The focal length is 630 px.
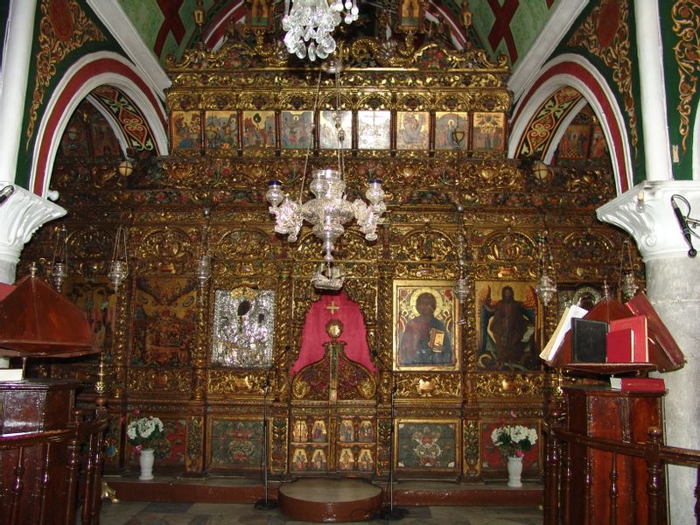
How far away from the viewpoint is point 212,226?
8.35 meters

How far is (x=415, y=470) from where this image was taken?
7871 mm

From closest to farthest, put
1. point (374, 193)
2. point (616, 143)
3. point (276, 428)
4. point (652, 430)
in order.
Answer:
point (652, 430) < point (374, 193) < point (616, 143) < point (276, 428)

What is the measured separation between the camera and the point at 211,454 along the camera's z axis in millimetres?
7969

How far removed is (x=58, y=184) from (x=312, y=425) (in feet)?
15.7

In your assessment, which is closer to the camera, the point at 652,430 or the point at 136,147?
the point at 652,430

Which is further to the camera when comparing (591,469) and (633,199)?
(633,199)

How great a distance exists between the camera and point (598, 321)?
484 centimetres

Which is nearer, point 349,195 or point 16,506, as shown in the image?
point 16,506

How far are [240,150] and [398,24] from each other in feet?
8.71

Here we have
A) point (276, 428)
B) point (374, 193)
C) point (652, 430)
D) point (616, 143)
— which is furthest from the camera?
point (276, 428)

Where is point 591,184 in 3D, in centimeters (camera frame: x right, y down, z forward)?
(325, -105, 851)

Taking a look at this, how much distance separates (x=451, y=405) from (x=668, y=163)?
388 centimetres

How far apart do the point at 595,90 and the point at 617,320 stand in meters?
3.09

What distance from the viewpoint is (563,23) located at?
7.16m

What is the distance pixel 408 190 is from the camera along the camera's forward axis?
8.40 metres

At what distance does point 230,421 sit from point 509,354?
12.0ft

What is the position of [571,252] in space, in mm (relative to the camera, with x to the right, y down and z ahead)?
(2929, -133, 8352)

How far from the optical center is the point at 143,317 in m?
8.28

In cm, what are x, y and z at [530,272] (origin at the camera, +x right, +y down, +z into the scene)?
(235, 13, 823)

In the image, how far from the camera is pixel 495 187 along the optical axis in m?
8.48

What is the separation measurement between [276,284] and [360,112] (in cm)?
257

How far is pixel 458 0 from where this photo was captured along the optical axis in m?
9.84
